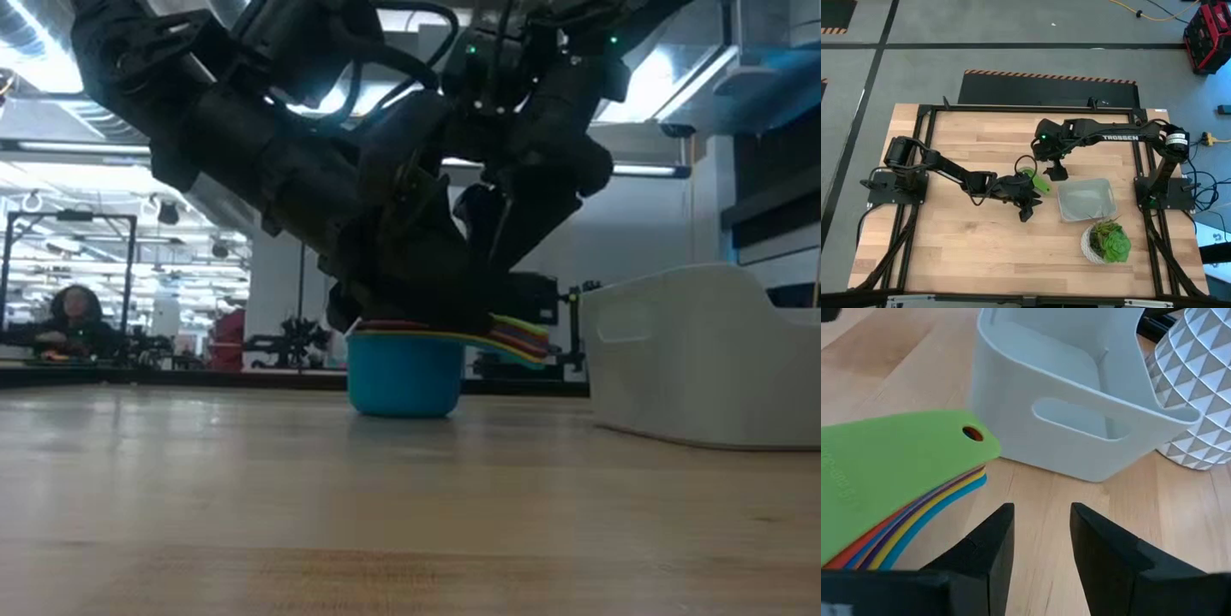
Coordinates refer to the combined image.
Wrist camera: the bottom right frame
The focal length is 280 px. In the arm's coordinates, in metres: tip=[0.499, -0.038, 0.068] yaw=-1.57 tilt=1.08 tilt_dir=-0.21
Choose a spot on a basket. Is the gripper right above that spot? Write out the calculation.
Basket: pixel (1081, 419)
Going straight down, the gripper lands at: (992, 566)
Error right in the picture ≈ 0.071 m
Error up in the picture ≈ 0.135 m
Picture right, in the arm's axes = (cos(yaw), sin(yaw)) = (cos(-1.57), sin(-1.57)) = (0.001, -1.000)
Picture up, in the arm's axes = (-sin(yaw), cos(yaw)) = (1.000, 0.001)
Move = error right × picture right + error up × picture up = 0.071 × (0.001, -1.000) + 0.135 × (1.000, 0.001) = (0.135, -0.071) m
Goal = tip + move = (0.499, -0.038) + (0.135, -0.071) = (0.634, -0.109) m
Distance to move = √(0.135² + (-0.071)²) = 0.153 m
Lined up (within 0.02 m)? 0.153 ≥ 0.02, so no
